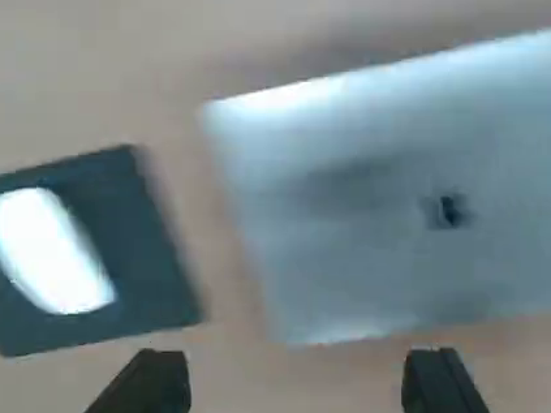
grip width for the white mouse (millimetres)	116
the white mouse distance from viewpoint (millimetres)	402
